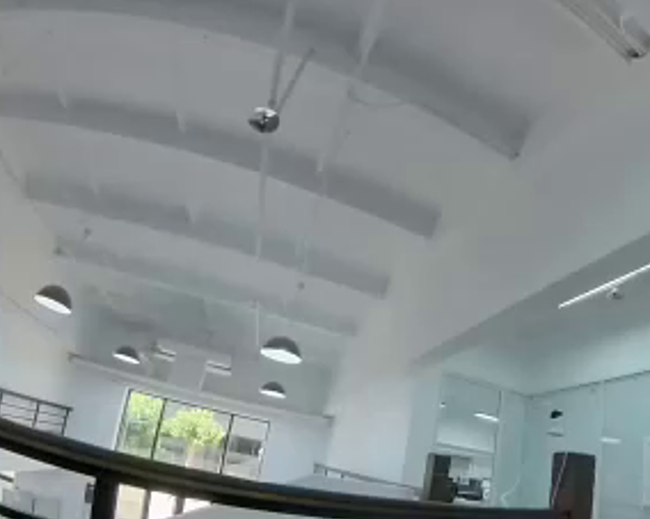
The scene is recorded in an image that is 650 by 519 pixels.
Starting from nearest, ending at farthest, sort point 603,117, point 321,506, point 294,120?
point 321,506 → point 603,117 → point 294,120

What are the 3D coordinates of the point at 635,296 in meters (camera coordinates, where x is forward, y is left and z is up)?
(2.598, -3.027, -0.135)

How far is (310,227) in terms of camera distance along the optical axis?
434.1 centimetres

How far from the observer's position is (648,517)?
1.463m

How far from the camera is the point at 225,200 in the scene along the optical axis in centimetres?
456.4

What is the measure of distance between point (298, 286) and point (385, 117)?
274.2 centimetres

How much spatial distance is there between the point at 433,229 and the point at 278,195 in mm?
1741

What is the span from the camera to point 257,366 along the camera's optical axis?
6.564m

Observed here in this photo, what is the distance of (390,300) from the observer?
14.886 feet

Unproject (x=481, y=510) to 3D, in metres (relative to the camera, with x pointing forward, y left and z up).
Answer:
(0.871, -0.494, -0.841)

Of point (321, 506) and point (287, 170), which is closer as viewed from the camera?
point (321, 506)

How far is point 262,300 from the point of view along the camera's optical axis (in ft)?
18.656

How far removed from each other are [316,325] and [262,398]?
1.904 metres

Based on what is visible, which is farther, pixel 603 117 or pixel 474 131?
pixel 474 131

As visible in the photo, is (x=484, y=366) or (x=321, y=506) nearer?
(x=321, y=506)

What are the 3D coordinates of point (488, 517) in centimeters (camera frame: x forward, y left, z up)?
(85.6, -51.9, -86.8)

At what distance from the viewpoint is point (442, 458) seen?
2.190 metres

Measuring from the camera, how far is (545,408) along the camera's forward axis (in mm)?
3277

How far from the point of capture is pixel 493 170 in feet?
9.717

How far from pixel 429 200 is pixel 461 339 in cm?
171.3

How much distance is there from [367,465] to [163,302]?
15.035 ft

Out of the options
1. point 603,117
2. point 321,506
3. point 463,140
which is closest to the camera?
point 321,506

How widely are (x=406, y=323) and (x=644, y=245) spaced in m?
2.718
